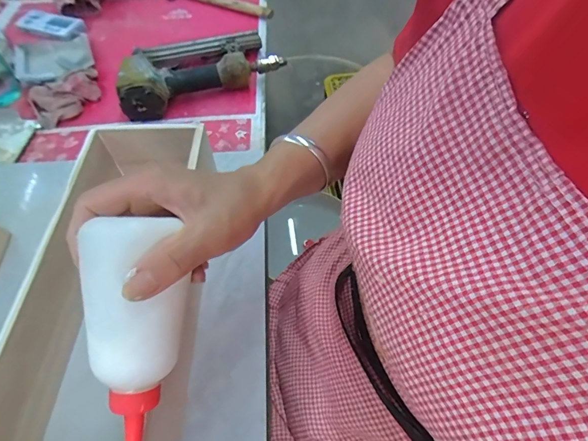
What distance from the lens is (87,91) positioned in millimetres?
584

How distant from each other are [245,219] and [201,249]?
0.126ft

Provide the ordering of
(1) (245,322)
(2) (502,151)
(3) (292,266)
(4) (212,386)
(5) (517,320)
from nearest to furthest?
(5) (517,320) < (2) (502,151) < (4) (212,386) < (1) (245,322) < (3) (292,266)

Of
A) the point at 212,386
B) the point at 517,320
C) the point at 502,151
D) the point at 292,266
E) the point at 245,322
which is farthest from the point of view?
the point at 292,266

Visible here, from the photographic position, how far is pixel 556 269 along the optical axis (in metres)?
0.139

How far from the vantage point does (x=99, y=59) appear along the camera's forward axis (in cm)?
66.0

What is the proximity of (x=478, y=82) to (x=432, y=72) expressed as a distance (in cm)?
3.4

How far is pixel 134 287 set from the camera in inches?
8.03

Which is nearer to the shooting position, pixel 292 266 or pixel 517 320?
pixel 517 320

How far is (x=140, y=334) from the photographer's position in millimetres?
215

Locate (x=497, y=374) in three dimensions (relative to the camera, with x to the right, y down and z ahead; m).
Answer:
(0.080, 0.061, 0.148)

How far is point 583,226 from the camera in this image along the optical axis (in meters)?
0.136

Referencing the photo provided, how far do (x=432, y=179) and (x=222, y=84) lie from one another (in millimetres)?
461

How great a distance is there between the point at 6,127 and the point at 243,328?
489 mm

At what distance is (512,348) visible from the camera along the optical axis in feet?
0.469

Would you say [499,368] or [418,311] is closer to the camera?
[499,368]

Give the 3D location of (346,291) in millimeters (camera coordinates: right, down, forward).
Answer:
(50, 67, 356)

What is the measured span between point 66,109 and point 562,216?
0.636 m

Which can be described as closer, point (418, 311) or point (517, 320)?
point (517, 320)

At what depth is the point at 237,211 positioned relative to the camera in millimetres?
238

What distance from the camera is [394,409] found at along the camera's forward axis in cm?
29.8

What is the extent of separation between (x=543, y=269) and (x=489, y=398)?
0.185 ft

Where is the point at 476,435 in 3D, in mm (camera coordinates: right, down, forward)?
(77, 90, 157)
